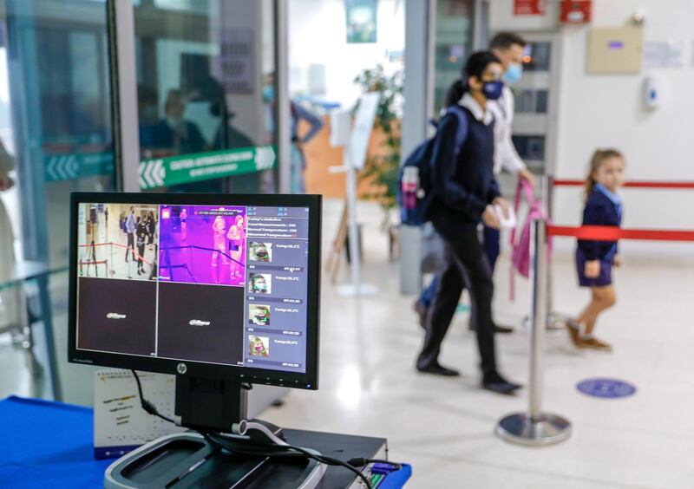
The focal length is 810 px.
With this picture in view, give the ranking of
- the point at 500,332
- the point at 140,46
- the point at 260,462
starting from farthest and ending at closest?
the point at 500,332, the point at 140,46, the point at 260,462

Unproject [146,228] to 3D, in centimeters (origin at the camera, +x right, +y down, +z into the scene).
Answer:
(-39, -3, 158)

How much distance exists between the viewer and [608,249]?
4348mm

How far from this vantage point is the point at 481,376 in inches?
159

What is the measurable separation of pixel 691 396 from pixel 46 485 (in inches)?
125

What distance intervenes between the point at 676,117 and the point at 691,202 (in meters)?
0.73

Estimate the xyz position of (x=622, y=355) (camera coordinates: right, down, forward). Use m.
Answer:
(1.52, 0.61, 4.49)

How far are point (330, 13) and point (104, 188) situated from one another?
7.49 meters

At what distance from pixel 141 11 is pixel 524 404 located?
238 centimetres

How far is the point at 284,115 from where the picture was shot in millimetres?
4008

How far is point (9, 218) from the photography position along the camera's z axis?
107 inches

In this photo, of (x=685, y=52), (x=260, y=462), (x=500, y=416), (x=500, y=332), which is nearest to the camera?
(x=260, y=462)

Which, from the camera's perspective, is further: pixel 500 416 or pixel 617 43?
pixel 617 43

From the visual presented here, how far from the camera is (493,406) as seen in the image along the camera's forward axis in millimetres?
3756

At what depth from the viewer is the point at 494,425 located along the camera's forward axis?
353 cm

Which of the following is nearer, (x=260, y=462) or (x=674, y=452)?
(x=260, y=462)

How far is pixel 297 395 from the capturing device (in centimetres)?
393

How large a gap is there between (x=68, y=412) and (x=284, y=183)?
7.22 ft

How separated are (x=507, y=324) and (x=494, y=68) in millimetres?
1925

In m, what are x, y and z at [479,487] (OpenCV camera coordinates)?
(0.48, 0.89, 2.96)

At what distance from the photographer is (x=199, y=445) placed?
5.28 ft

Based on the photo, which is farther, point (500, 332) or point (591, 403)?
point (500, 332)

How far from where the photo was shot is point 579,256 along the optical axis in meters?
4.44
